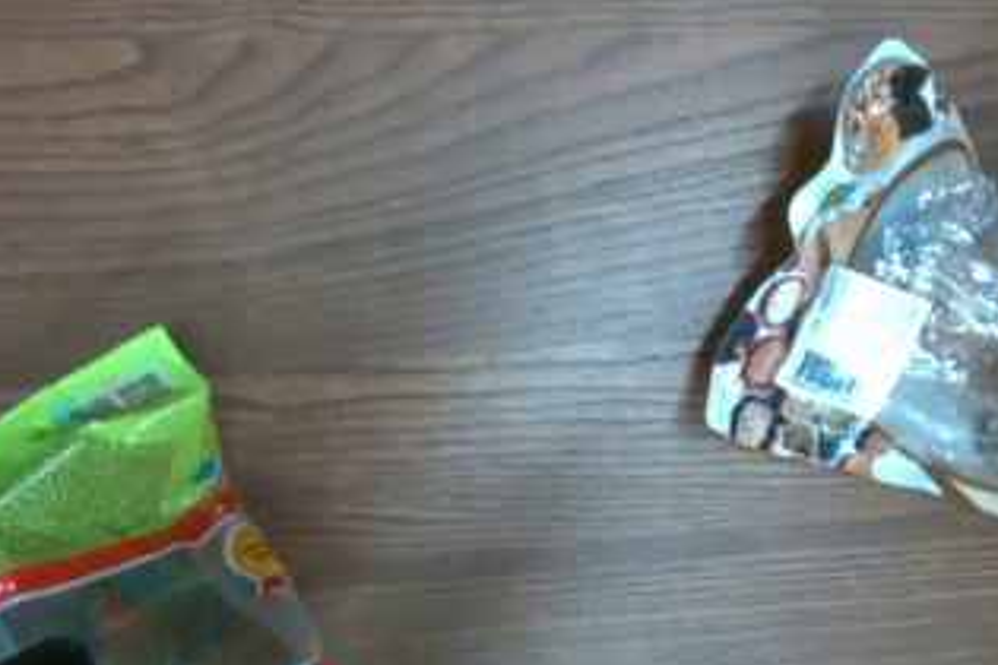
The white barcode label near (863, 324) is placed, relative to the snack bag near (74, 536), to the right in this shot.
For the snack bag near (74, 536) versus the white barcode label in the camera frame, the vertical direction is down.
